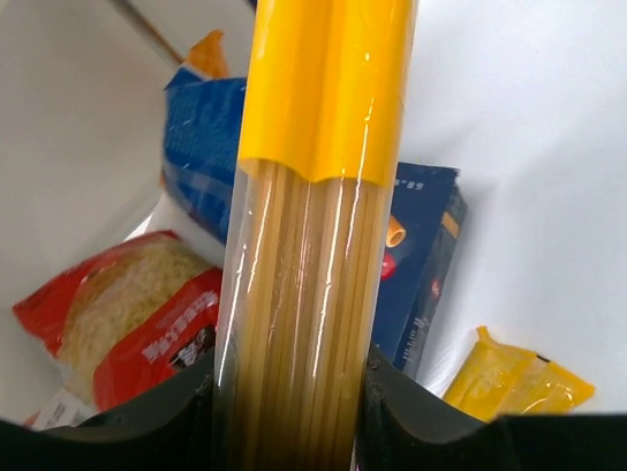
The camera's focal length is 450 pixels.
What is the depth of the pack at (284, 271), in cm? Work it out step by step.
Real span ≈ 3.5 cm
Edges: (225, 264), (377, 284)
Span in the image = √((377 - 225)² + (284 - 264)²) = 153 px
Distance from the camera = focal length × real span / span in the image = 450 × 3.5 / 153 = 10.3 cm
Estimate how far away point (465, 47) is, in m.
0.500
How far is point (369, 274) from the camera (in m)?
0.104
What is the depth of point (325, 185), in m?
0.103
